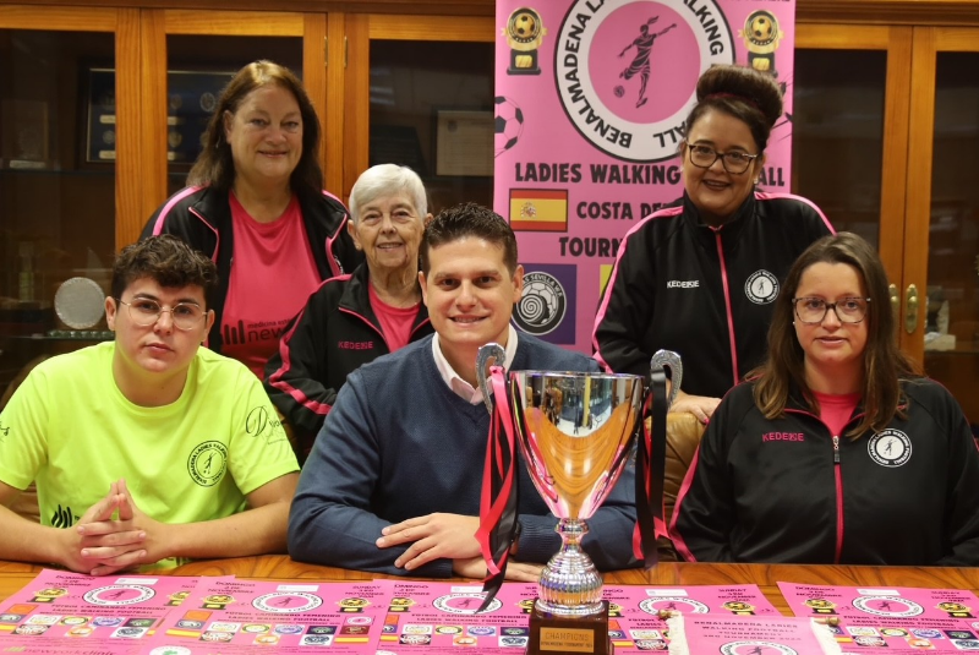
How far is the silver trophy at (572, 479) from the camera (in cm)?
113.4
